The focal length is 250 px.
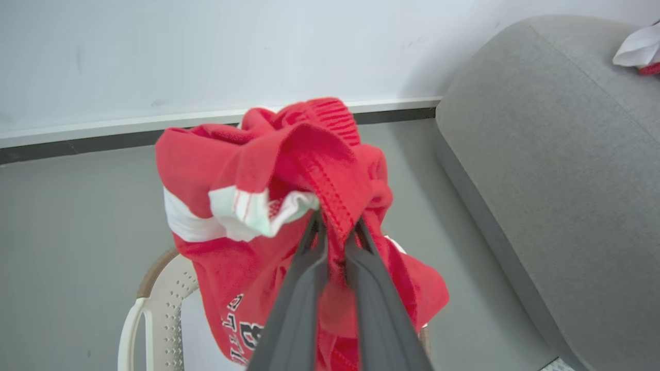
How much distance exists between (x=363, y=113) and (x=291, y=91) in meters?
0.192

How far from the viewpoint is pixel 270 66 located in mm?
460

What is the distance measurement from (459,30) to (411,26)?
0.119m

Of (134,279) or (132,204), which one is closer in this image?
(134,279)

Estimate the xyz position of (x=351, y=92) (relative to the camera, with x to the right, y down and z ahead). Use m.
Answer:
(0.048, -0.236, 0.568)

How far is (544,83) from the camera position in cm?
34.1

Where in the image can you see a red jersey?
(288, 169)

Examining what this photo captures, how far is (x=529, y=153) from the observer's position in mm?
364

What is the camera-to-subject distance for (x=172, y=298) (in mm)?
295

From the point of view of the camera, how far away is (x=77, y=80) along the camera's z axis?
1.245ft

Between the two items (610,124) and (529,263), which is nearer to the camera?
(610,124)

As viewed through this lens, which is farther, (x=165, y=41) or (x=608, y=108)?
(x=165, y=41)

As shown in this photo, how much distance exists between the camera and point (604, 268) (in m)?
0.296

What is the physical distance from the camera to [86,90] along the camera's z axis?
0.397 metres

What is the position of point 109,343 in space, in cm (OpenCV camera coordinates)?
(-32.0, 21.2, 34.5)

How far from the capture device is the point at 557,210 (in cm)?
34.0

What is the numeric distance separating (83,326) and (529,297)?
0.706m

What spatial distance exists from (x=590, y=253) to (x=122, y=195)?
0.742 m
